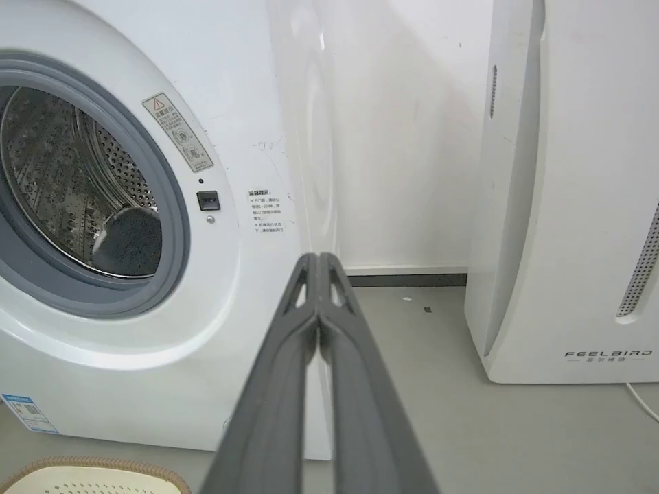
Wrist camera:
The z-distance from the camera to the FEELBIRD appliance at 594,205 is 47 cm.
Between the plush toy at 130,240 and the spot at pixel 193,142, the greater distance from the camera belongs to the plush toy at 130,240.
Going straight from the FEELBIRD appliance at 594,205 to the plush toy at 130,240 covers 71 cm.
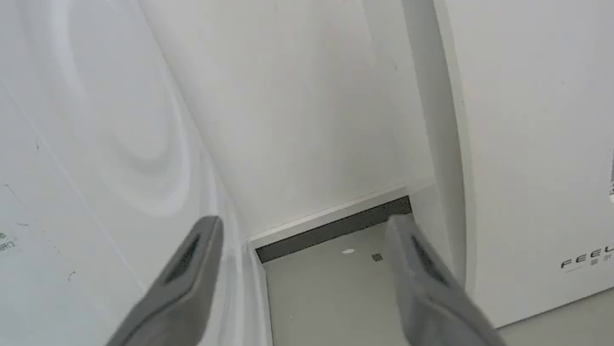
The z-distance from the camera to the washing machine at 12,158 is 22 cm.
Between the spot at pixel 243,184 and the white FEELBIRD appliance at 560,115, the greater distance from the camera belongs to the spot at pixel 243,184.
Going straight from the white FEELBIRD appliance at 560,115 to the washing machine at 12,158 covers 46 cm.
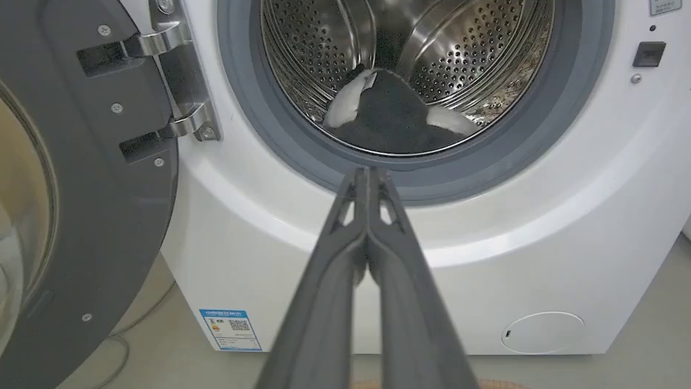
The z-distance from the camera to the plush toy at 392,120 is 47 cm.
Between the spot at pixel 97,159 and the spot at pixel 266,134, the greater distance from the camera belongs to the spot at pixel 266,134.
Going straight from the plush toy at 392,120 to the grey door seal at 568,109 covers 22 cm.
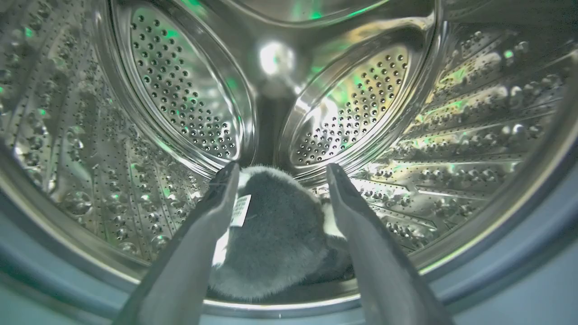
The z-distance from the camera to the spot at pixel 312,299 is 18 cm.
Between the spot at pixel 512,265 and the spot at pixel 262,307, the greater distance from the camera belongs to the spot at pixel 262,307.
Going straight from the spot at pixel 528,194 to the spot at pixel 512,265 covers 5 cm.
